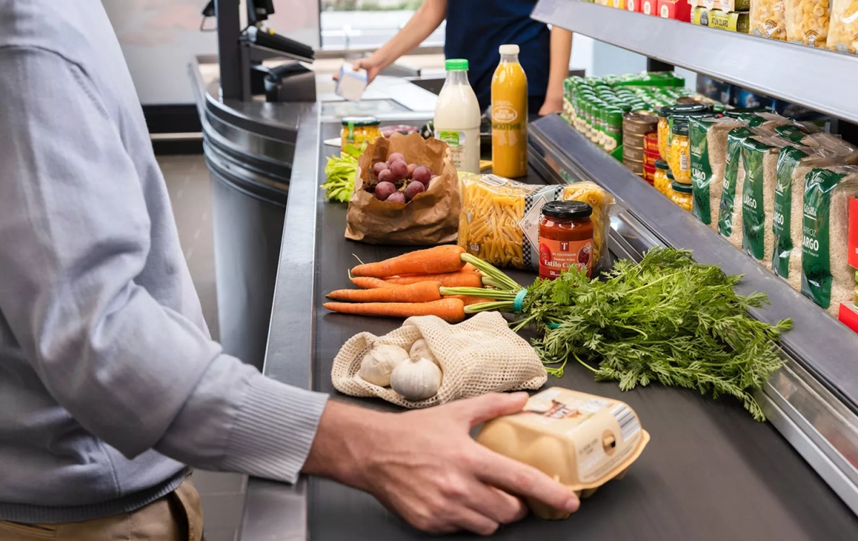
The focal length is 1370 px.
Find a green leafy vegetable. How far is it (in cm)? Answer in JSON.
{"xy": [652, 326], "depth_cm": 156.8}
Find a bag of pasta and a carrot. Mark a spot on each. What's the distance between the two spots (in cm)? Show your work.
Bag of pasta: pixel (519, 217), depth ≈ 191.6 cm
Carrot: pixel (405, 309), depth ≈ 176.0 cm
Gap in the image plane ≈ 20.0 cm
Depth gap = 191.6 − 176.0 = 15.6 cm
Total distance = √(gap in the image plane² + depth gap²) = √(20.0² + 15.6²) = 25.4 cm
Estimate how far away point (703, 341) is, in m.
1.55
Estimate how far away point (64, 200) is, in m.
1.21
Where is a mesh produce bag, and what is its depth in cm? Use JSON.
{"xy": [455, 355], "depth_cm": 151.2}
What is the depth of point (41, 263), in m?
1.21
